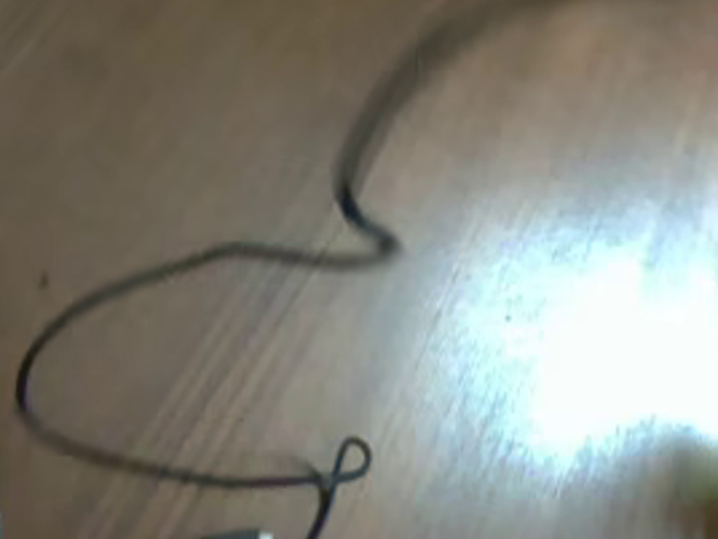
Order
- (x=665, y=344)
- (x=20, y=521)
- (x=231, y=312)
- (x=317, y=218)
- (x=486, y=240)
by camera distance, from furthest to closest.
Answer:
1. (x=665, y=344)
2. (x=486, y=240)
3. (x=317, y=218)
4. (x=231, y=312)
5. (x=20, y=521)

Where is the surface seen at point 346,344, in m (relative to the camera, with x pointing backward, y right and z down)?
(-0.454, -0.005, 0.038)

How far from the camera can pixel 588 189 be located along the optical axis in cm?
54.8

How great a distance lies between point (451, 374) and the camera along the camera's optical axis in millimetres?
473

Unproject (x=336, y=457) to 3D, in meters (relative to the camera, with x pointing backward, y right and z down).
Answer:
(-0.436, -0.010, 0.091)

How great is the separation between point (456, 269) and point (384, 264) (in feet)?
0.149

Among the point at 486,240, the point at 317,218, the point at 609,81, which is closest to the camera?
the point at 317,218

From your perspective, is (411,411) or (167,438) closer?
(167,438)

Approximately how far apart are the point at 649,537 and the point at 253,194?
0.971 ft

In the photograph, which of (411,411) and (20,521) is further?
(411,411)

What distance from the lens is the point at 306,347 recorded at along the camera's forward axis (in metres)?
0.445

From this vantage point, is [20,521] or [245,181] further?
[245,181]

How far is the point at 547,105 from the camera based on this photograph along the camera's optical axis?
554 mm

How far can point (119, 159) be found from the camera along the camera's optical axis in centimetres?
43.2

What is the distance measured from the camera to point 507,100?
0.543 m

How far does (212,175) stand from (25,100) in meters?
0.095

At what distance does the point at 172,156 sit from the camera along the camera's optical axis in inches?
17.46

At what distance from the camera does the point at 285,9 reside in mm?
493

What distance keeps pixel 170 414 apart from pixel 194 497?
0.039 metres

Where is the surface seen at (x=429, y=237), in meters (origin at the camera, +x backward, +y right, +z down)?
(-0.492, 0.041, -0.019)

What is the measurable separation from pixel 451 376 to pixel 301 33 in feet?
0.690

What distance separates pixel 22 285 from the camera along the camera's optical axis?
39.9cm

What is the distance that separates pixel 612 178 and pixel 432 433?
217 millimetres
